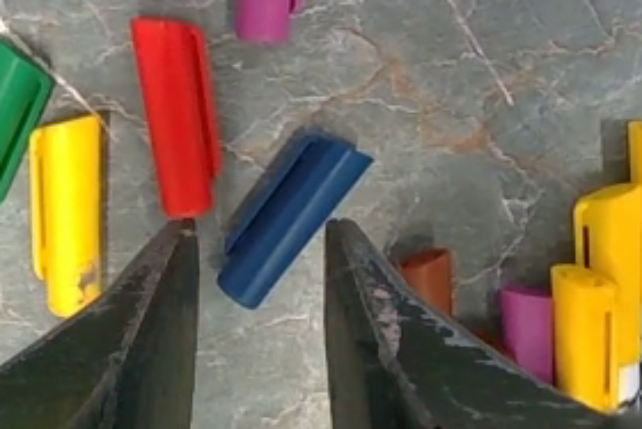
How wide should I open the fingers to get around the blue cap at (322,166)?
roughly 1.5 centimeters
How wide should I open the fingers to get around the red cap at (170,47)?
roughly 1.4 centimeters
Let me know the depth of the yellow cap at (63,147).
roughly 18.0 centimeters
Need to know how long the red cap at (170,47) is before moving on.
roughly 4.2 centimeters
